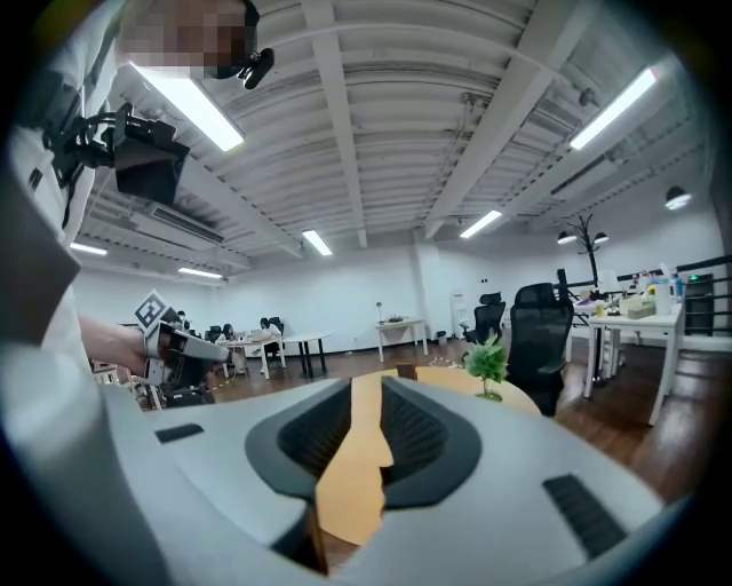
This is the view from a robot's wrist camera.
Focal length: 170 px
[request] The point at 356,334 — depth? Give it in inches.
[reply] 171.3 in
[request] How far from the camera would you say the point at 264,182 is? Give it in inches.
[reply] 77.1 in
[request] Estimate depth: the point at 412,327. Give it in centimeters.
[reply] 427.1 cm
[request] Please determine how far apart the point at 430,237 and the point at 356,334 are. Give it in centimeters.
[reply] 319.9 cm
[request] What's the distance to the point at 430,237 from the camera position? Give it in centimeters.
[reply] 427.5 cm
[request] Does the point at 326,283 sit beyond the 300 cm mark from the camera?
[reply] yes
